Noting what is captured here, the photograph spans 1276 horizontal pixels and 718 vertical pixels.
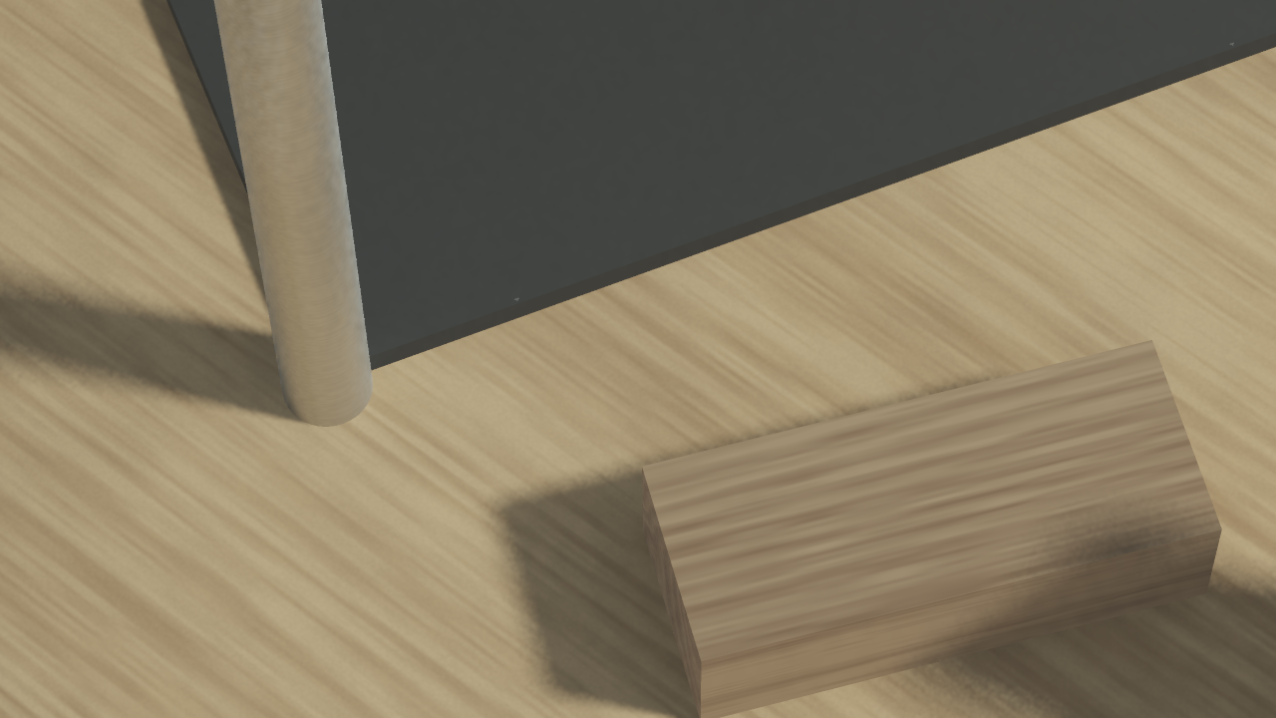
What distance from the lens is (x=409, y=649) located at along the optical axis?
81.7cm

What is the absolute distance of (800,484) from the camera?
801 mm

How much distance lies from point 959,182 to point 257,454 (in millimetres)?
144

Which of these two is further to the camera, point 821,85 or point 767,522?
point 821,85

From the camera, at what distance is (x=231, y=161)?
2.837ft

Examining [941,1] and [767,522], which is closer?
[767,522]

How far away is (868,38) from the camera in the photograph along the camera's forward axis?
870 mm

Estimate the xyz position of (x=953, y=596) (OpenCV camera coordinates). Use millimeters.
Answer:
(55, 42, 791)

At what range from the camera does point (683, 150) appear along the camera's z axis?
858mm

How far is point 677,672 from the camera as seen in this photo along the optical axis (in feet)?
2.671

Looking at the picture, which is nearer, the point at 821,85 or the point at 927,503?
the point at 927,503

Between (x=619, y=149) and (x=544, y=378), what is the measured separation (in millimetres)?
49

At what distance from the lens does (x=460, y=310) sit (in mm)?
843

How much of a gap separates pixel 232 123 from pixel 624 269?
0.081 meters

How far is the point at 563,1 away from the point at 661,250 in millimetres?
59

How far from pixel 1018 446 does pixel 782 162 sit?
0.279 ft

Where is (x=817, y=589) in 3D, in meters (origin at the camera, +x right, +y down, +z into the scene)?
(0.032, 0.041, 0.792)

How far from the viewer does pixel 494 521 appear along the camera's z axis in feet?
2.718

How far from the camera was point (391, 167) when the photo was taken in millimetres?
857

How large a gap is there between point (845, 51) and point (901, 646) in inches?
5.05

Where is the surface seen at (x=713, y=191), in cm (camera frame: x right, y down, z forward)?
(1.4, -3.2, 85.4)
